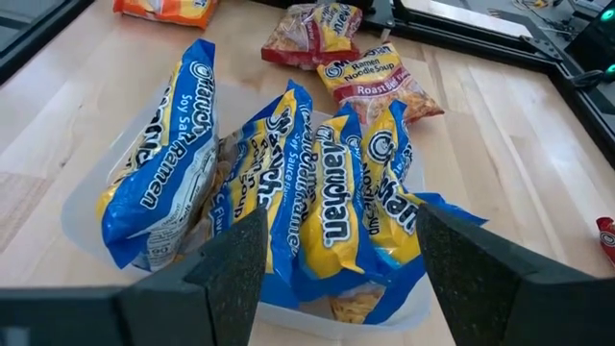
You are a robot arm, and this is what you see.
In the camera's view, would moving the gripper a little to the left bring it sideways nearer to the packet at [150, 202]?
yes

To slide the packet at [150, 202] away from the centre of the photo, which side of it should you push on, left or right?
right

